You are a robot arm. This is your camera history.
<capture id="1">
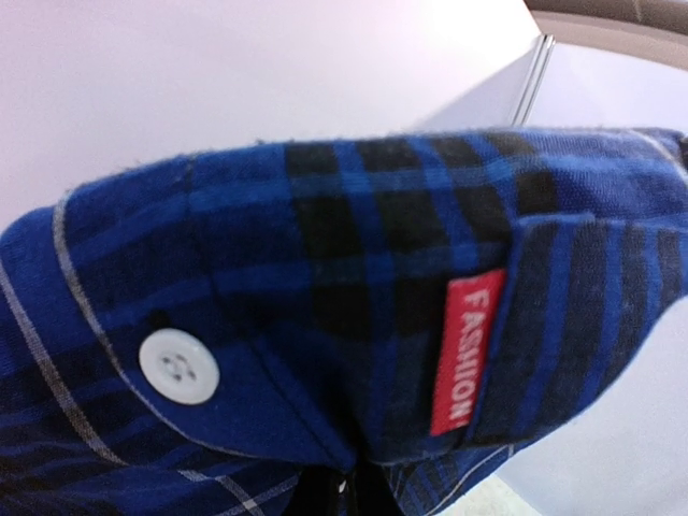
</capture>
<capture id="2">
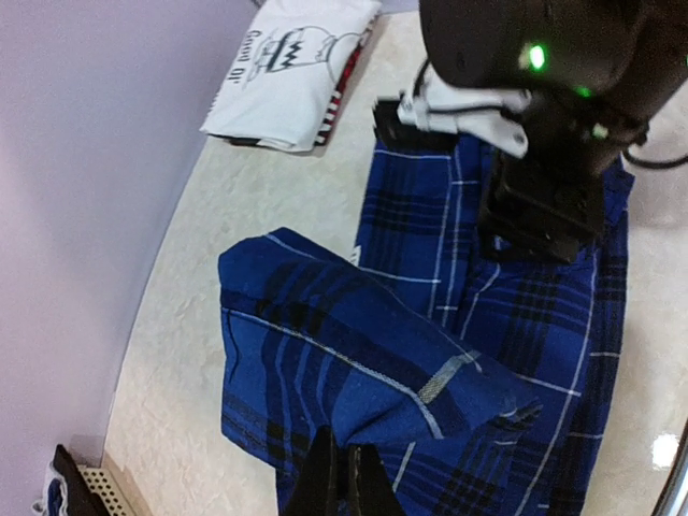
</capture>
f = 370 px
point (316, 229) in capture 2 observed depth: 41.1cm
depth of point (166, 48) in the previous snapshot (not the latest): 34.1cm
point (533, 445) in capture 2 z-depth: 22.4cm
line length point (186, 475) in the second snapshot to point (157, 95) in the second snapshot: 56.3cm
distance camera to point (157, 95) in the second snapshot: 49.7cm
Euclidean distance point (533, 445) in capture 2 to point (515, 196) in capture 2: 19.2cm
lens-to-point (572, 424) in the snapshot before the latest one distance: 56.9cm
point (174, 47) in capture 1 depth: 34.6cm
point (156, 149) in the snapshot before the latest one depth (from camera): 38.9cm
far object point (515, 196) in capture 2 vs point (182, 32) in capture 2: Point (182, 32) in capture 2
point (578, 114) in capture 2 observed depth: 13.2cm
